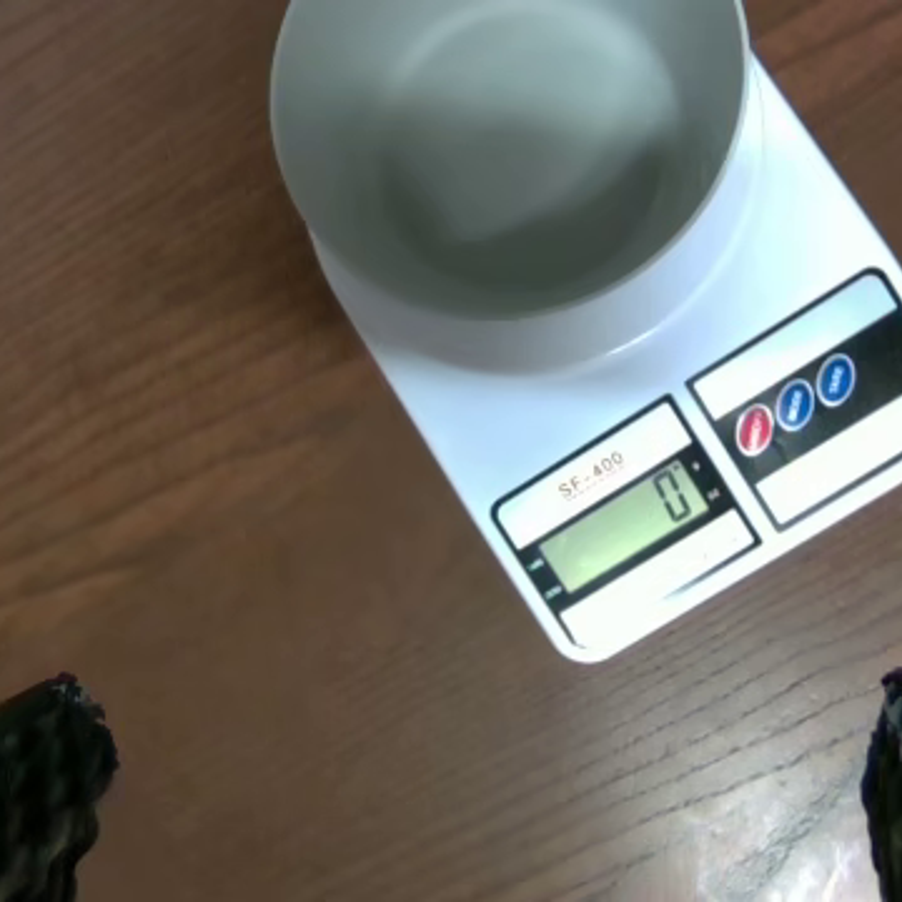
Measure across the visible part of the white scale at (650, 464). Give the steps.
True span ≈ 15.1 cm
Edge pixels: (442, 467), (863, 210)
Span in the image = √((863 - 442)² + (467 - 210)²) = 493 px
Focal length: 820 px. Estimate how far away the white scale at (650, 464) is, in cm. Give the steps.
Depth = focal length × true span / span in the image = 820 × 15.1 / 493 = 25.1 cm
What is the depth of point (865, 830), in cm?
26.0
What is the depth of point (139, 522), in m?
0.299
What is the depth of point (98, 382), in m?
0.303
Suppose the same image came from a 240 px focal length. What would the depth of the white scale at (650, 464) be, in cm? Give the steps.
Depth = focal length × true span / span in the image = 240 × 15.1 / 493 = 7.4 cm
